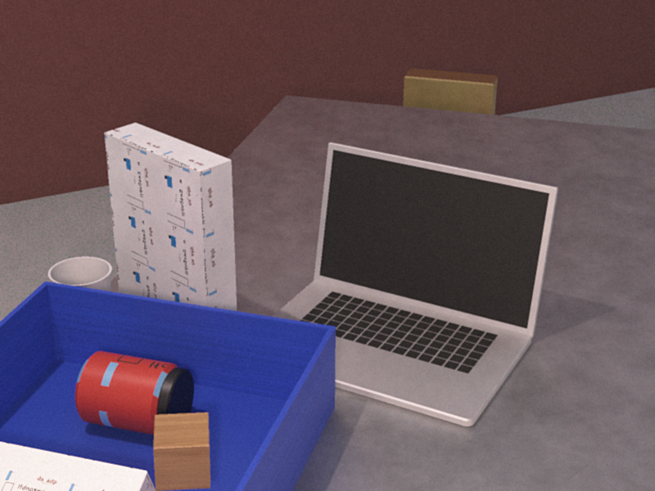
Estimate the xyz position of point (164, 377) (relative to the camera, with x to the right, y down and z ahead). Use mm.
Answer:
(-194, 158, 1318)

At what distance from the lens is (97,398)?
1.32 meters

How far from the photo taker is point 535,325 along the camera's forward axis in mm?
1549

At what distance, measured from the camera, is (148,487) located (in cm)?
111.5

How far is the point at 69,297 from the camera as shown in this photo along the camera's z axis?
1452 mm

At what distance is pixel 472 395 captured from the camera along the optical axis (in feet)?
4.65

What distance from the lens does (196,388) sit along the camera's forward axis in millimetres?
1445

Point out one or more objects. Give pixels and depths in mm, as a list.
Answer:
- jar (131, 391): 1309 mm
- box (171, 218): 1447 mm
- cube (182, 452): 1118 mm
- laptop (426, 278): 1607 mm

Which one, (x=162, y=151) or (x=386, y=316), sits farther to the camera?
(x=386, y=316)

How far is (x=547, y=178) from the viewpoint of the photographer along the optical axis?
6.833 feet

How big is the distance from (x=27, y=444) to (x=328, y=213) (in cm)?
56.8

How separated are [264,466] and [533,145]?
127.1cm

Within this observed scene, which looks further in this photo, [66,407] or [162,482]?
[66,407]

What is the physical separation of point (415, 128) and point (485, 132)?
0.14 m

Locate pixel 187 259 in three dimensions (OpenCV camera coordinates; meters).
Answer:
(-0.185, 0.019, 1.453)

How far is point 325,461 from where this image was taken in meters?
1.31

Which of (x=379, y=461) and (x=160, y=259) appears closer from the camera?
(x=379, y=461)

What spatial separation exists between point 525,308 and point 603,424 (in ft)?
0.73
